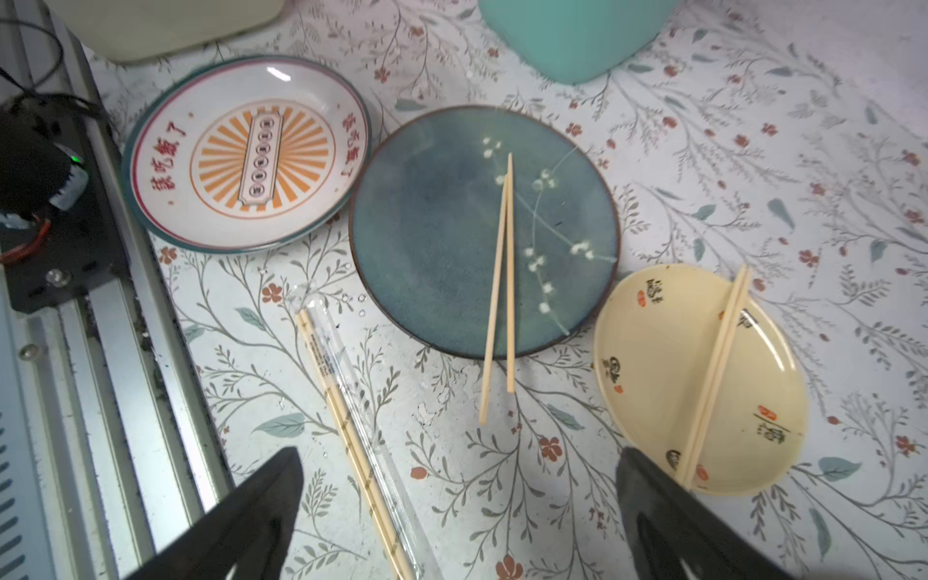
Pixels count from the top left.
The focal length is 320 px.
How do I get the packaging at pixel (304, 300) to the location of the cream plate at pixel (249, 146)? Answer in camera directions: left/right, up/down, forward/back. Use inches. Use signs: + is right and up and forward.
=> [-3, 5, 2]
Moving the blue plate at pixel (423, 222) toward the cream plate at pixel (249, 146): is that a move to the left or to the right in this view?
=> left
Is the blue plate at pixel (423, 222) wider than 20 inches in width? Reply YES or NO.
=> NO
